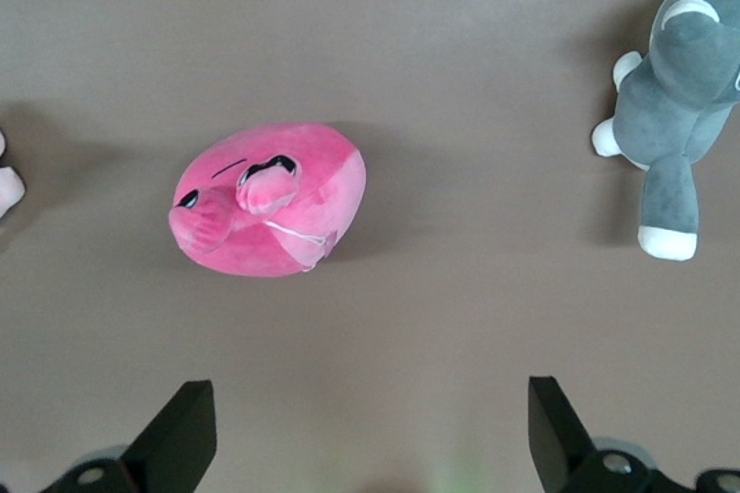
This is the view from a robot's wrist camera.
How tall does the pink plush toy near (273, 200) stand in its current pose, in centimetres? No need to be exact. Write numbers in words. twenty centimetres
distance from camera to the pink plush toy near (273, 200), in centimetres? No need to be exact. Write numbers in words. forty centimetres
